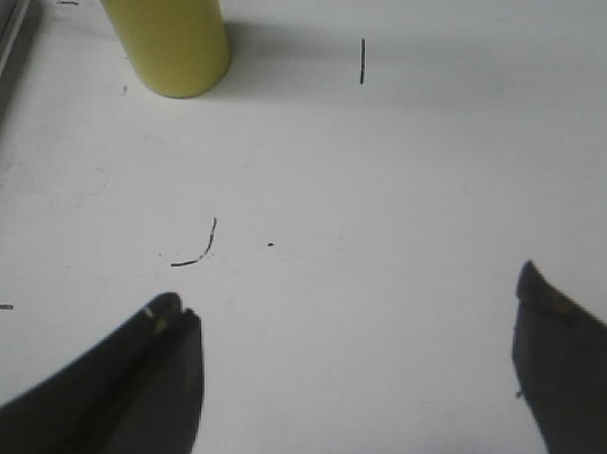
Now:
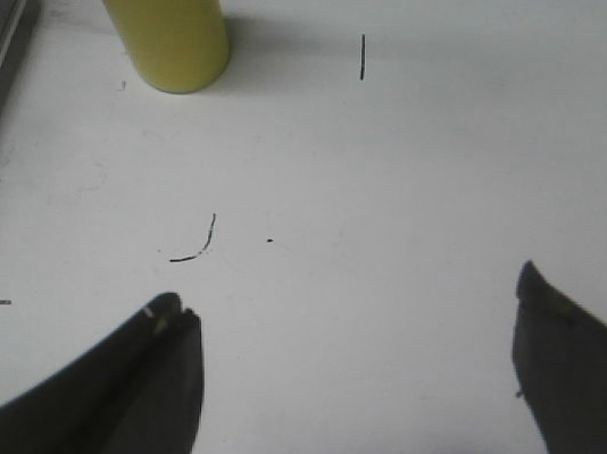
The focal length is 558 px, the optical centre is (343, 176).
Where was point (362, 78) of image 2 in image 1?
[361, 83]
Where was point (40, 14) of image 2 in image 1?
[41, 19]
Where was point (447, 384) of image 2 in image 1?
[448, 387]
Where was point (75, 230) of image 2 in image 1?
[76, 235]
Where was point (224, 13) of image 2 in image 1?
[225, 17]
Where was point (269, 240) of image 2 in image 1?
[270, 243]
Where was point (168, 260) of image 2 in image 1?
[169, 264]
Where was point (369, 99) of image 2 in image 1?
[369, 103]
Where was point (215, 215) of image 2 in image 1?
[216, 219]
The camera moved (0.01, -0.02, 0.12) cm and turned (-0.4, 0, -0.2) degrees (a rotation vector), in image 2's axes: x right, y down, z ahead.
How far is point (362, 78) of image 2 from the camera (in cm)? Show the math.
In image 1: (361, 83)
Lens distortion: small
Corrected for the turn = (361, 83) rotated by (0.4, 0, 0.2) degrees = (361, 79)
Disparity in x = 361 - 362 = -1 px, too small to triangulate
Depth by eye: about 38.0 cm
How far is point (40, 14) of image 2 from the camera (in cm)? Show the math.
In image 1: (41, 19)
Lens distortion: small
Corrected for the turn = (41, 19) rotated by (0.4, 0, 0.2) degrees = (41, 14)
Disparity in x = 41 - 40 = 1 px, too small to triangulate
Depth by eye: about 38.7 cm
